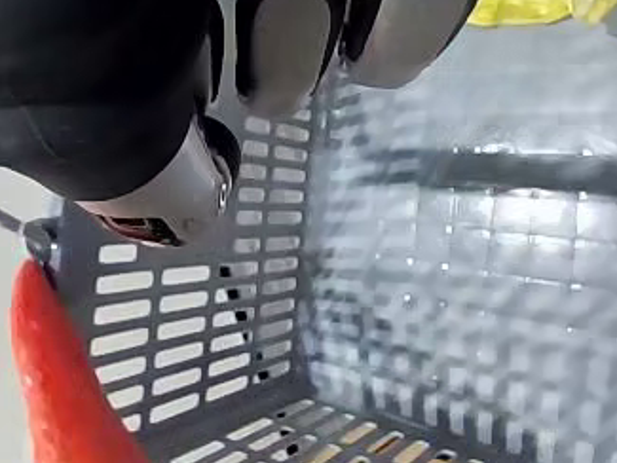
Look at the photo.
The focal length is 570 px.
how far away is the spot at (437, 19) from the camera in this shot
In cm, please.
8.9 cm or so.

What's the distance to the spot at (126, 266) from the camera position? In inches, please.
The spot at (126, 266) sits about 11.1 in away.

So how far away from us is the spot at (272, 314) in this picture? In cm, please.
37.6 cm from the camera.

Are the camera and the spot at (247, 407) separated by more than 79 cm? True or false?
false

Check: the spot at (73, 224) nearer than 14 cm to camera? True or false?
false

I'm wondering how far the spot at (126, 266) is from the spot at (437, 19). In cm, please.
I get 22.8 cm.

